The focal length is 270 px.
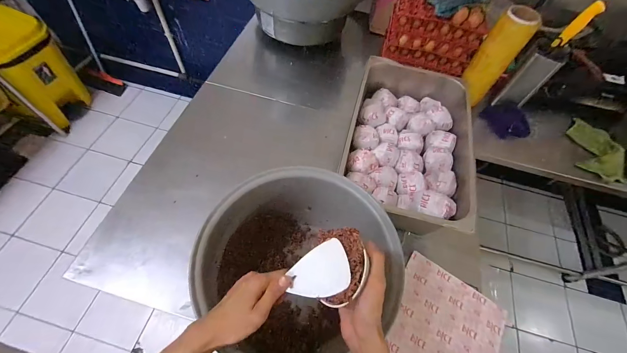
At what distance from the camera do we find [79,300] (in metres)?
1.368

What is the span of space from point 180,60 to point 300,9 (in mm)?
1512

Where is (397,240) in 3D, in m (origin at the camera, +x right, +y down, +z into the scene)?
(0.150, 0.115, 0.485)

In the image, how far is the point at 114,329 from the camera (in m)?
1.311

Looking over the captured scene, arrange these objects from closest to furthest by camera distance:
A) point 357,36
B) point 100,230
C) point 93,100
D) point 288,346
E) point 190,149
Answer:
1. point 288,346
2. point 100,230
3. point 190,149
4. point 357,36
5. point 93,100

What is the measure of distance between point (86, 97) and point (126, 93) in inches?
10.35

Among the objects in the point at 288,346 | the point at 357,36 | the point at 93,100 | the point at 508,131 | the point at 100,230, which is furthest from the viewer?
the point at 93,100

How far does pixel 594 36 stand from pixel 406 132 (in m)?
0.942

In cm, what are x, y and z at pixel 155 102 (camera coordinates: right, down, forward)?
(-122.0, -57.3, 210.1)

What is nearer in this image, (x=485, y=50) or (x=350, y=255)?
(x=350, y=255)

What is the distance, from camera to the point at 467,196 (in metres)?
0.658

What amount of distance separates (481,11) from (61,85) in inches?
96.12

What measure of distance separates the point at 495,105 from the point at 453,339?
826mm

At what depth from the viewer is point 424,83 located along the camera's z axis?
3.103ft

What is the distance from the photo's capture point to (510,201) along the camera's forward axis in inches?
69.07

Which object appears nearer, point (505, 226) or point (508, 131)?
point (508, 131)

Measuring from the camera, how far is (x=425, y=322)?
627 mm

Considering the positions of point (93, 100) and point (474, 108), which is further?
point (93, 100)

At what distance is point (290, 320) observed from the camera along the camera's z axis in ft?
1.982

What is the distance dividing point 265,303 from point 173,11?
210.6 cm

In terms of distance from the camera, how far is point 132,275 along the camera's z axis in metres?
0.647

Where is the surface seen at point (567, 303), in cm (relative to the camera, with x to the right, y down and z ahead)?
(147.5, 73.9, 157.7)

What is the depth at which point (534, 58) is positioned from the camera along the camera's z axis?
0.878 m
